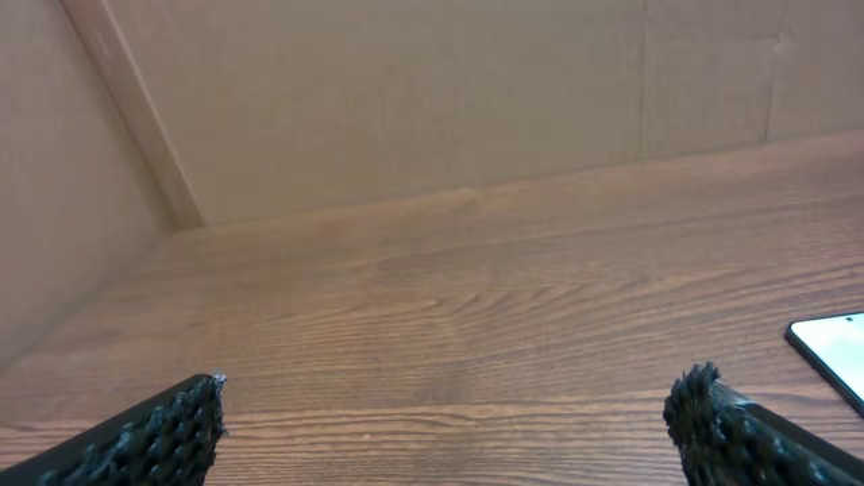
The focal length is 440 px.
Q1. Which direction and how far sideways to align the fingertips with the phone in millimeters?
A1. right by 252

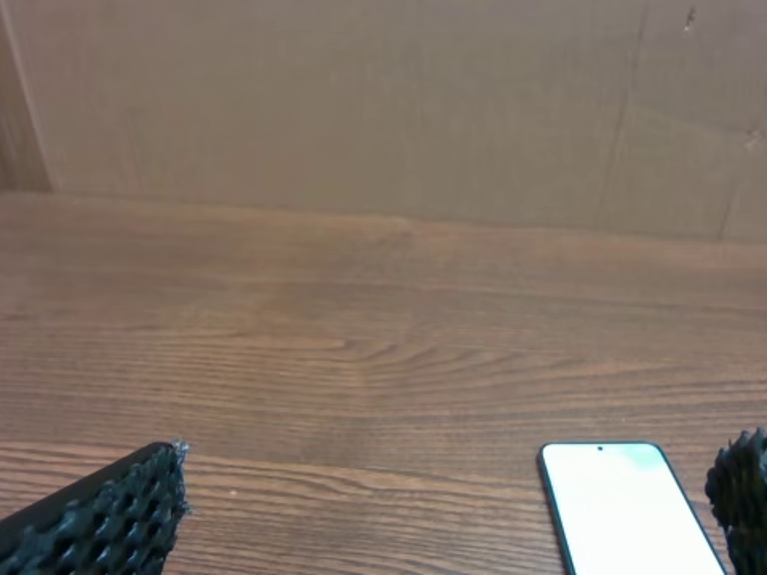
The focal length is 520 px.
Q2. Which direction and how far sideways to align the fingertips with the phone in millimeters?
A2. right by 105

